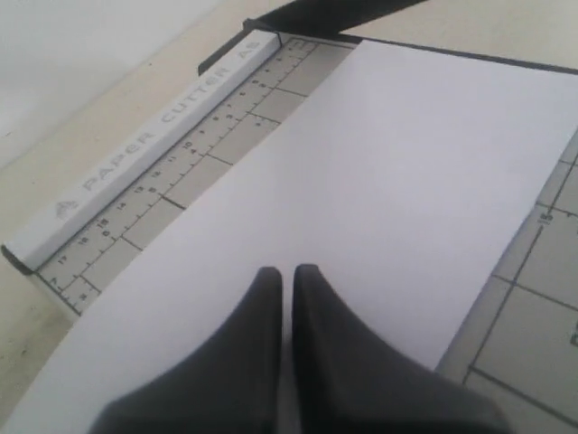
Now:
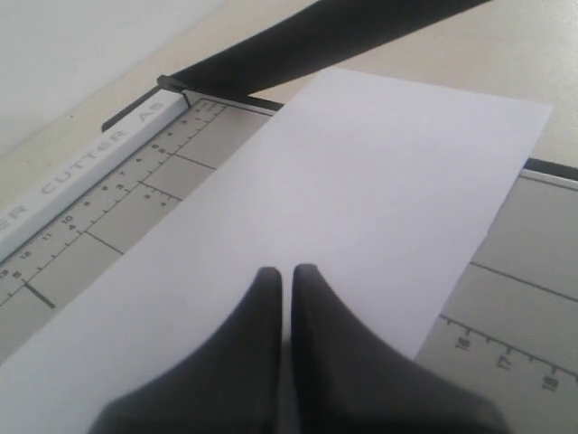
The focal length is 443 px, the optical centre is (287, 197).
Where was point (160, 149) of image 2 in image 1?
[260, 84]
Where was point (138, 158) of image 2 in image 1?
[242, 92]
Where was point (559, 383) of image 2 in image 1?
out of view
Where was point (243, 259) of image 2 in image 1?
[359, 173]
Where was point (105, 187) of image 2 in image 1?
[216, 118]
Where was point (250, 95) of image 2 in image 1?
[341, 32]
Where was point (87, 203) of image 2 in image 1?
[202, 132]
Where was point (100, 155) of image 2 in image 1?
[209, 89]
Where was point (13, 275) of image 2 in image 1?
[150, 190]
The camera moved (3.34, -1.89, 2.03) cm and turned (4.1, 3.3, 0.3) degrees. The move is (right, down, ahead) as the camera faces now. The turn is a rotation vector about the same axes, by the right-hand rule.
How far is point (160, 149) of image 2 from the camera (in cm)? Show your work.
Match in image 1: (260, 84)
Lens distortion: small
Corrected for the turn = (260, 84) rotated by (-4.1, -3.3, -0.3) degrees = (234, 117)
Parallax in x = 234 - 160 = 74 px
Pixels from centre = 234 - 287 = -53 px
Depth = (focal length * move right - pixels from centre * move ahead) / parallax = (443 * 3.34 - (-53) * 2.03) / 74 = (1479.62 - (-107.59)) / 74 = 1587.21 / 74 = 21.4 cm
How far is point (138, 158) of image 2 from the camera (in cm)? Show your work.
Match in image 1: (242, 92)
Lens distortion: small
Corrected for the turn = (242, 92) rotated by (-4.1, -3.3, -0.3) degrees = (216, 125)
Parallax in x = 216 - 138 = 78 px
Pixels from centre = 216 - 287 = -71 px
Depth = (focal length * move right - pixels from centre * move ahead) / parallax = (443 * 3.34 - (-71) * 2.03) / 78 = (1479.62 - (-144.13)) / 78 = 1623.75 / 78 = 20.8 cm
